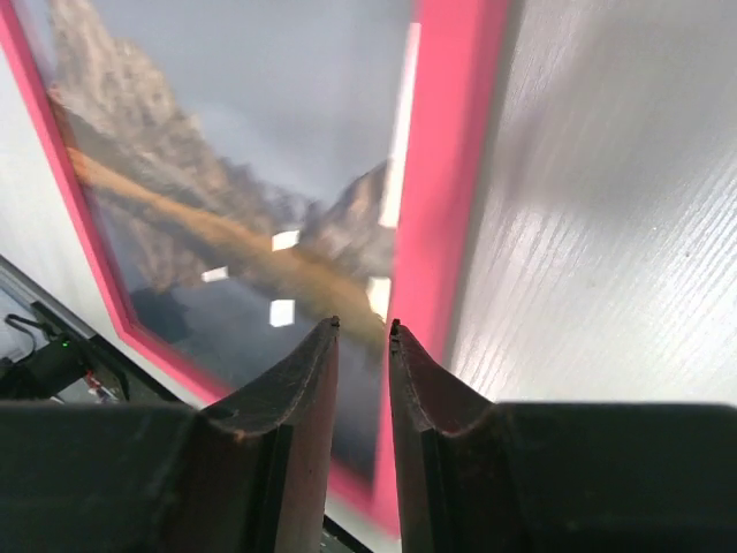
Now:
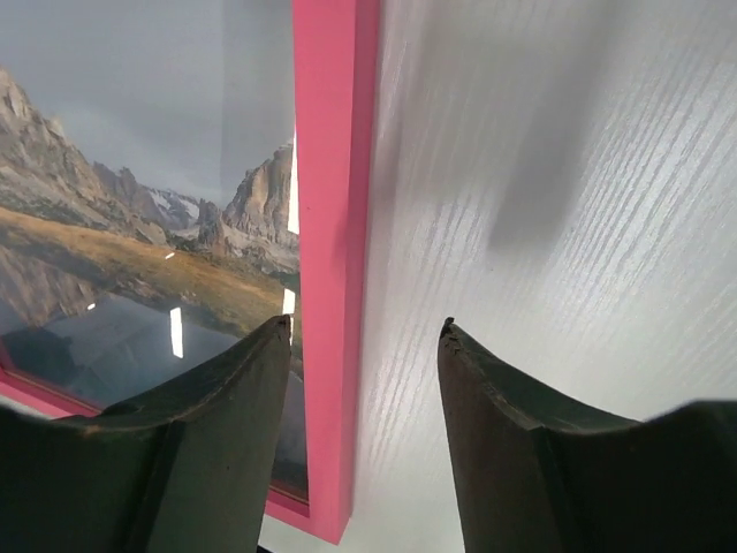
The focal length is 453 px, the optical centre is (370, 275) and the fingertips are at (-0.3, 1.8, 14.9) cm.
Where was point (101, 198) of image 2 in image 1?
[224, 188]
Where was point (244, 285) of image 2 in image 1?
[340, 281]
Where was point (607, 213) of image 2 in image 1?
[729, 241]
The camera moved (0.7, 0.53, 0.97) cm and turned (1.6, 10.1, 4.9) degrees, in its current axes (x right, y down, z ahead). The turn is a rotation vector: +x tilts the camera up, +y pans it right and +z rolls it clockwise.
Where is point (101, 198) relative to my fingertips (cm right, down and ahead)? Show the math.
Match in image 1: (224, 188)
Lens distortion: small, but the shift is too small to rely on once the turn is undone
Depth: about 22.3 cm
Right of the camera: about -13.4 cm
Down from the camera: about -3.9 cm
Offset = (right, down, depth) - fingertips = (-13.4, -3.9, 22.3) - (-0.3, 1.8, 14.9) = (-13.1, -5.7, 7.4) cm
Would closing now pinch that exact spot? no
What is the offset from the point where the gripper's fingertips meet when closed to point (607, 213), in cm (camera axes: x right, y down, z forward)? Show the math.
Match in image 1: (729, 241)
Lens distortion: small
Corrected for the turn = (729, 241) rotated by (-1.6, -10.1, -4.9) degrees = (610, 233)
Shift in y = 233 - 213 = 20 px
Pixels from centre = 233 - 275 = -42 px
Depth = (focal length * move down - pixels from centre * move ahead) / shift = (453 * 0.53 - (-42) * 0.97) / 20 = (240.09 - (-40.74)) / 20 = 280.83 / 20 = 14.0 cm
Right of the camera = (x - centre x) * depth / focal length = (607 - 370) * 14.0 / 453 = 7.3 cm
Down from the camera = (y - centre y) * depth / focal length = (213 - 275) * 14.0 / 453 = -1.9 cm
Offset = (right, down, depth) - fingertips = (7.3, -1.9, 14.0) - (-0.3, 1.8, 14.9) = (7.6, -3.7, -0.9) cm
Would closing now pinch that exact spot? no
